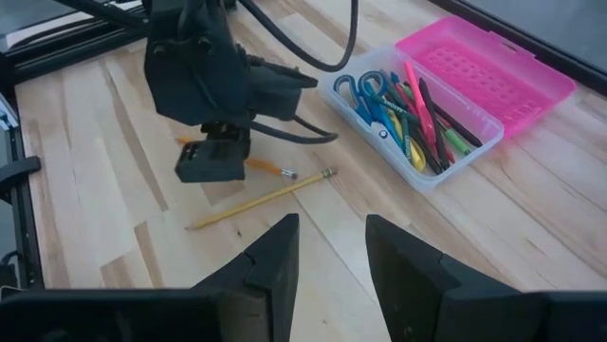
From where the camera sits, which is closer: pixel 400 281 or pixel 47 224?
pixel 400 281

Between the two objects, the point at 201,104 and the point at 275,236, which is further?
the point at 201,104

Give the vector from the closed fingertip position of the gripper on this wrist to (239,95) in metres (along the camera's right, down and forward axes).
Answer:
(-0.064, -0.083, 0.145)

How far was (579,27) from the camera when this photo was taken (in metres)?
0.506

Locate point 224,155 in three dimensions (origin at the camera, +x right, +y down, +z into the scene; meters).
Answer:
(-0.073, -0.016, 0.284)

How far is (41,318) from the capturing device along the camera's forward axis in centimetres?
3.5

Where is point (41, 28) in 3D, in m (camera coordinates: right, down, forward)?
(-0.516, -0.285, 0.599)

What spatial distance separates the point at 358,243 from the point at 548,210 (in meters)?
0.219

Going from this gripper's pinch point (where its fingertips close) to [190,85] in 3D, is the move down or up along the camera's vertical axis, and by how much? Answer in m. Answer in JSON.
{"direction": "up", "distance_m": 0.087}

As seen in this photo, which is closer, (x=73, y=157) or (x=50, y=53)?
(x=73, y=157)

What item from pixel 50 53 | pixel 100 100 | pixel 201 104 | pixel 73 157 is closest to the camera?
pixel 201 104

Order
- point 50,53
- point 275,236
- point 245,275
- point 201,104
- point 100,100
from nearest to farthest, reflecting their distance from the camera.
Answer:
point 245,275, point 275,236, point 201,104, point 100,100, point 50,53

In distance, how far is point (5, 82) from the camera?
50.1cm

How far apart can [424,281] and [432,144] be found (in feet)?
1.137

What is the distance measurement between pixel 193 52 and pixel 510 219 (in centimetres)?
35.9

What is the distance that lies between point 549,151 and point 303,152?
31.3cm

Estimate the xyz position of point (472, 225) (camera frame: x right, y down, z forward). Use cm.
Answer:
(18.6, 5.8, 33.5)

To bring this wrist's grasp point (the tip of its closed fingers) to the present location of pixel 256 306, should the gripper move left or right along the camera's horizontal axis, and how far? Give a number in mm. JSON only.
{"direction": "left", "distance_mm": 18}

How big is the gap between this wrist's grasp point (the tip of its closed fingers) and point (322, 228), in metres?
0.237

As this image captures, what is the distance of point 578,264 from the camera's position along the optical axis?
307 mm

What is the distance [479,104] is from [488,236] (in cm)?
20.0

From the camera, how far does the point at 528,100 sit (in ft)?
1.404

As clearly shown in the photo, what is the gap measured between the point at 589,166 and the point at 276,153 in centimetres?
38.5

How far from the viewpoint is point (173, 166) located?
0.401m

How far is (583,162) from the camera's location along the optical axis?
373mm

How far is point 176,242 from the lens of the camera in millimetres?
342

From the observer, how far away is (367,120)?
405 mm
